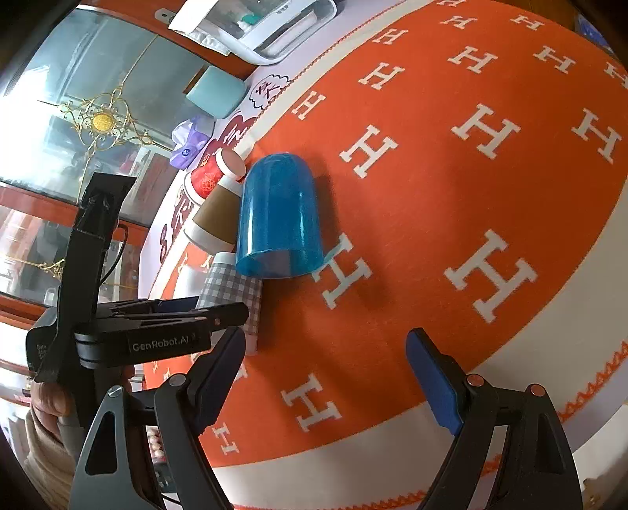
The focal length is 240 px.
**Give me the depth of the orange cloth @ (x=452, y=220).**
Depth: 155mm.

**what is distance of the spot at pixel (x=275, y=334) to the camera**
I'd say 233mm.

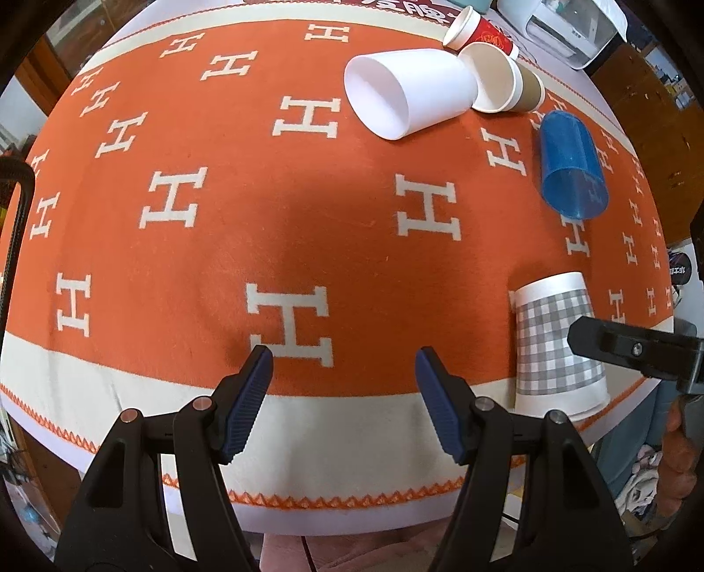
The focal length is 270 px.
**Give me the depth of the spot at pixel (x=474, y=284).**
Depth: 178mm.

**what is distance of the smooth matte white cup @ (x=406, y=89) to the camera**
I'd say 146mm.

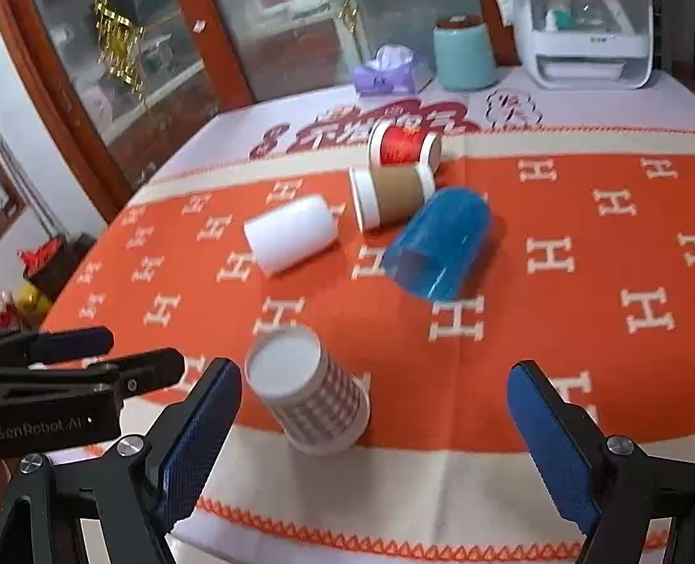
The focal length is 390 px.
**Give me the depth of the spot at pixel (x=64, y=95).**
Depth: 1046mm.

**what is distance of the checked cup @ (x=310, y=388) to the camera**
I'd say 242mm.

